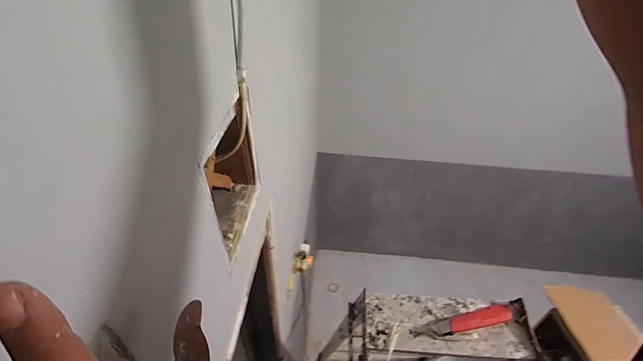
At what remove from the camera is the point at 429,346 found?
52.9 cm

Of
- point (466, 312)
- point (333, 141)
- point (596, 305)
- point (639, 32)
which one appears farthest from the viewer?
point (333, 141)

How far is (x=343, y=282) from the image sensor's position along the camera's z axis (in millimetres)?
2662

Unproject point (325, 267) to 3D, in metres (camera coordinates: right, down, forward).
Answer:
(0.032, 0.753, 2.692)

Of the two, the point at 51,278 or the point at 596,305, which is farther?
the point at 596,305

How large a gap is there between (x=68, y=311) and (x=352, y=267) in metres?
2.671

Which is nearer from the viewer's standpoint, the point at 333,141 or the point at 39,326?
the point at 39,326

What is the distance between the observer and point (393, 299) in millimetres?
589

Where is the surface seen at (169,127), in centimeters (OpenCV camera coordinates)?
(-11.9, -4.2, 24.3)

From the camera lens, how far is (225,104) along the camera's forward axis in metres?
0.395

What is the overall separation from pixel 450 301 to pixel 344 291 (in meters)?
2.172

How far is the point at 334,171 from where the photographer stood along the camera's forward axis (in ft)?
8.194

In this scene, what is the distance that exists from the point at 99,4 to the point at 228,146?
30.9 centimetres

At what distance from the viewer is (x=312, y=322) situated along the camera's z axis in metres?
2.492

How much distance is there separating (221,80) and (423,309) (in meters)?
0.518

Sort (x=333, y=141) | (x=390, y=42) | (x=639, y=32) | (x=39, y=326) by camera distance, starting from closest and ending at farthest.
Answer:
(x=39, y=326) < (x=639, y=32) < (x=390, y=42) < (x=333, y=141)

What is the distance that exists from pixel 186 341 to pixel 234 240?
28.1 cm

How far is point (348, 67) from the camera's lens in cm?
217.2

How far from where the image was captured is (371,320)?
1.821ft

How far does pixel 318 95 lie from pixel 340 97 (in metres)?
0.256

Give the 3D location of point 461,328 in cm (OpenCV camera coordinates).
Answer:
(24.5, 25.9, 54.3)

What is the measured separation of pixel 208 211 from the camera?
35.4 centimetres

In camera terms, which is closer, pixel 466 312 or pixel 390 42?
pixel 466 312
